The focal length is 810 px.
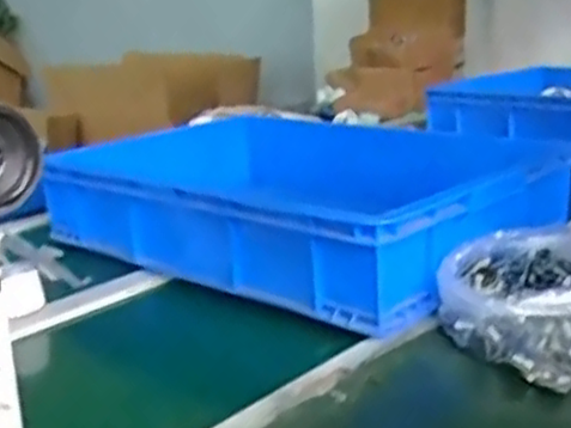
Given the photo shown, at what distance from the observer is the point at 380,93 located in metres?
2.124

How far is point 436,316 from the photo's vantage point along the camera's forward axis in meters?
0.787

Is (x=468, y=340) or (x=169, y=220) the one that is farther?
(x=169, y=220)

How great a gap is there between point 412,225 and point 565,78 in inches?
44.75

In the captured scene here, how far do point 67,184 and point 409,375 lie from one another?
555 mm

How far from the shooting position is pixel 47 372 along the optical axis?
91.7 centimetres

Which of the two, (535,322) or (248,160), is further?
(248,160)

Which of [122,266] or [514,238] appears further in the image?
[122,266]

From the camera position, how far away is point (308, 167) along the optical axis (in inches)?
49.87

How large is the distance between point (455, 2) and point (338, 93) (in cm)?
41.9

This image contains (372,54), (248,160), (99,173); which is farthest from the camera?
(372,54)

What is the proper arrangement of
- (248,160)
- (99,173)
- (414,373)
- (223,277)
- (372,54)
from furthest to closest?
(372,54) > (248,160) > (99,173) > (223,277) > (414,373)

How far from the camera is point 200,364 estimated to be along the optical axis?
92.7 cm

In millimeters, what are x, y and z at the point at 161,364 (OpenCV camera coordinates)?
(-144, 174, 932)

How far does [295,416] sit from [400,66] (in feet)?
5.408

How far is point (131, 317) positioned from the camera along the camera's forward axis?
0.923 metres

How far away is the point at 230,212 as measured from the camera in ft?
2.786

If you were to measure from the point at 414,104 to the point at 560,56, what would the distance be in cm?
72.1

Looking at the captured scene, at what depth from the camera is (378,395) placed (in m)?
0.663

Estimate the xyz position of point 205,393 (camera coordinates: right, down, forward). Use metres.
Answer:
(-0.093, 0.208, 0.933)

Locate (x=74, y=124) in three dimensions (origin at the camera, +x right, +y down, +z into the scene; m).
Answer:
(-0.709, -0.300, 2.711)

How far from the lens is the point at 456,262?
81.0cm

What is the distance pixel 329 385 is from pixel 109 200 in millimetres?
456
